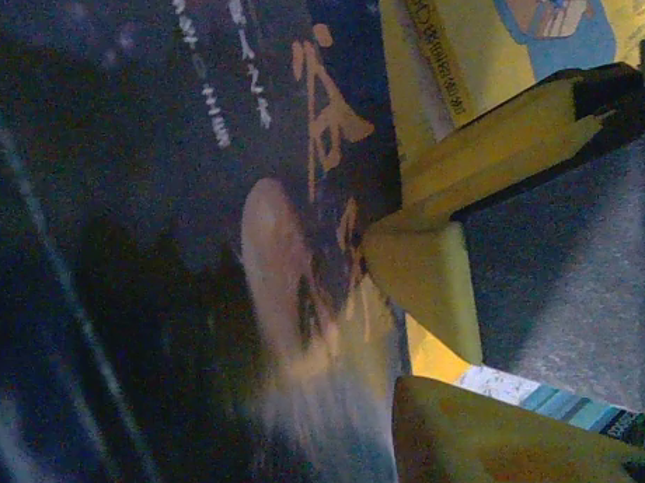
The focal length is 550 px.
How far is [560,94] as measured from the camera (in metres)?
0.144

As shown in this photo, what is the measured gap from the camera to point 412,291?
0.128 m

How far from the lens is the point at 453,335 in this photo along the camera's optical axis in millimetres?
122

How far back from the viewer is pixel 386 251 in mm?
130

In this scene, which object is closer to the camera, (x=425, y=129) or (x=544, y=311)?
(x=544, y=311)

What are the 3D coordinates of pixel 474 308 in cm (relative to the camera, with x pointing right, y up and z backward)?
(3.2, -1.4, -11.7)

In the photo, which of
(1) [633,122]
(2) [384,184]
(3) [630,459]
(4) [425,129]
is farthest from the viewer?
(4) [425,129]

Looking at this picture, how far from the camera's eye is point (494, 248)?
0.362ft

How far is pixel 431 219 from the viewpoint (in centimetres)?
11.9

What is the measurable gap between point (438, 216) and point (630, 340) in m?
0.044

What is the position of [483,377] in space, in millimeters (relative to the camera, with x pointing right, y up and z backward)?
(71, -60, -251)

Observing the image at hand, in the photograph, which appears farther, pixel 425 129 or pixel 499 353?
pixel 425 129

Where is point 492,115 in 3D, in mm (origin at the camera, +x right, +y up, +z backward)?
(50, 37, -160)

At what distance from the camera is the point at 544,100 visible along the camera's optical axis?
146 millimetres

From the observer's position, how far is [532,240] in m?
0.107

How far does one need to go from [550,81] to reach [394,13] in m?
0.055

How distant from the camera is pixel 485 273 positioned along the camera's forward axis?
0.113 meters

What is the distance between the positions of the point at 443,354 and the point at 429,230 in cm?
11.1

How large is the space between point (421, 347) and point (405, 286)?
83mm

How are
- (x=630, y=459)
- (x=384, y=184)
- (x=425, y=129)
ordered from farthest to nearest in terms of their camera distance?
(x=425, y=129)
(x=384, y=184)
(x=630, y=459)

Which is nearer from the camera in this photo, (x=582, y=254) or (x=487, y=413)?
(x=487, y=413)

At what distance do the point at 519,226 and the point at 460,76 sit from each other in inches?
4.56

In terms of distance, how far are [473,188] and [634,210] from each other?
32 mm
